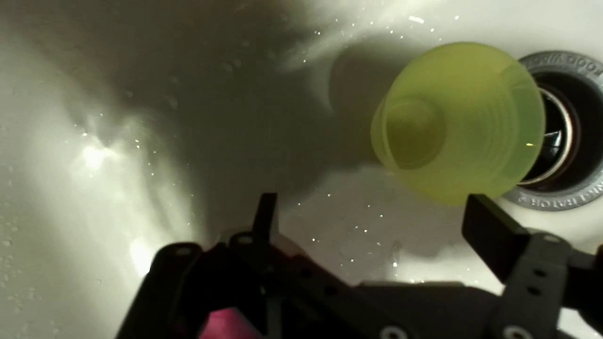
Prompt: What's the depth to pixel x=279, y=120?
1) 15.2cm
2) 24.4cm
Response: 2

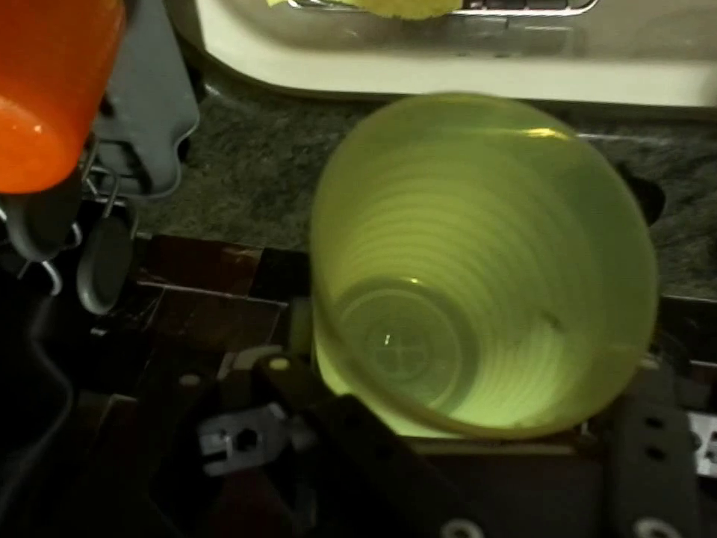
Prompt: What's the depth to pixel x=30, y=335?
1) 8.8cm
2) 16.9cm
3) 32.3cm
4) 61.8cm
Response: 3

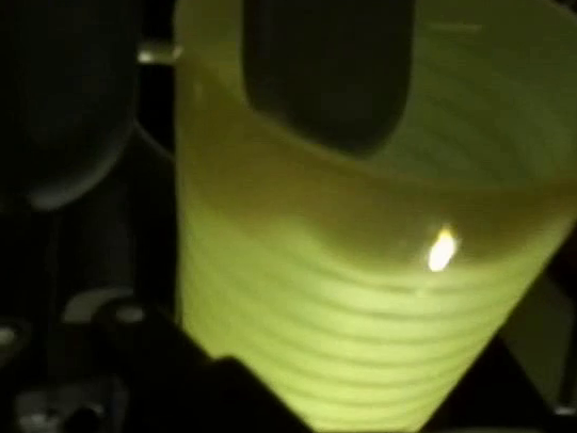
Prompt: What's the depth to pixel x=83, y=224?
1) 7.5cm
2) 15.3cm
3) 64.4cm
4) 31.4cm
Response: 4

